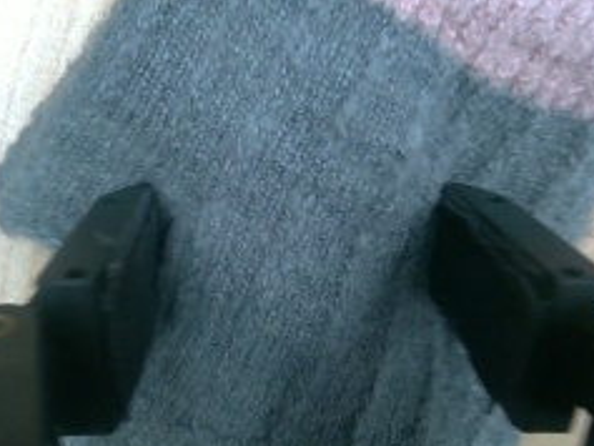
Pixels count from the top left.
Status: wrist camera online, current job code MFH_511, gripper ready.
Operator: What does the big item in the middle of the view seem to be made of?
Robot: Soft knitted fabric
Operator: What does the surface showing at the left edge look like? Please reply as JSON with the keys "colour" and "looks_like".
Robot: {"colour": "pale beige", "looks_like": "light wood"}
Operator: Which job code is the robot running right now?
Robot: MFH_511
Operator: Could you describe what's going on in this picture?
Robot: A soft, blue-grey knitted item fills most of the close-up view, with a fuzzy pink area at the top right. Two black gripper fingers reach in from the left and right sides. A pale surface shows at the left edge, and the picture is rather blurry.
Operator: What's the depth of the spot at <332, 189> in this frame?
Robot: Around 95 mm
